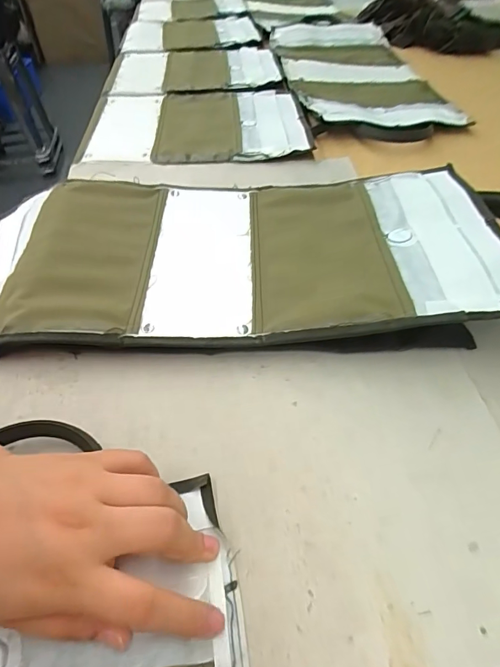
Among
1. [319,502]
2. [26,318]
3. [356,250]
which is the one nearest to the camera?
[319,502]

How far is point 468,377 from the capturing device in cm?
33.6

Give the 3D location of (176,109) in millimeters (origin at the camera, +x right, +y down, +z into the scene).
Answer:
(-122, -373, 718)

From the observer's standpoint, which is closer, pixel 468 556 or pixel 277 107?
pixel 468 556

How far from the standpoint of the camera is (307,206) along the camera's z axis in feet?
1.504

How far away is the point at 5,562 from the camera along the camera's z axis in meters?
0.191

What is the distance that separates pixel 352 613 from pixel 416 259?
0.271 meters

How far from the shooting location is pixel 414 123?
2.069ft

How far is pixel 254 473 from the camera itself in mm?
280

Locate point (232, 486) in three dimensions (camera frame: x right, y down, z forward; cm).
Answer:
(-1.1, 9.7, 27.3)

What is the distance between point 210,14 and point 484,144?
85.4cm

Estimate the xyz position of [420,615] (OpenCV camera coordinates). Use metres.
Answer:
(0.090, 0.149, 0.228)

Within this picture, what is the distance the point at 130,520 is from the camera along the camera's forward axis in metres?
0.210

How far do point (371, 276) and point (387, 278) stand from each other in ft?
0.043

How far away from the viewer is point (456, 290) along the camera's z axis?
0.326 m

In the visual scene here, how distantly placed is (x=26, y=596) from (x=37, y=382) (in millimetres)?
167

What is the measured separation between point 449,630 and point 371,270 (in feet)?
0.814

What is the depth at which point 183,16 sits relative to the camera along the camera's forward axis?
3.634 ft

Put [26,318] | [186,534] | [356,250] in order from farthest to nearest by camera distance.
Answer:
[356,250]
[26,318]
[186,534]

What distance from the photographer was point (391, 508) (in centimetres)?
26.5

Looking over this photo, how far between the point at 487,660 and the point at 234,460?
0.166 meters

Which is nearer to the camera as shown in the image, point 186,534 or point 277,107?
point 186,534

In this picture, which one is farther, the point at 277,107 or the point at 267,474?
the point at 277,107
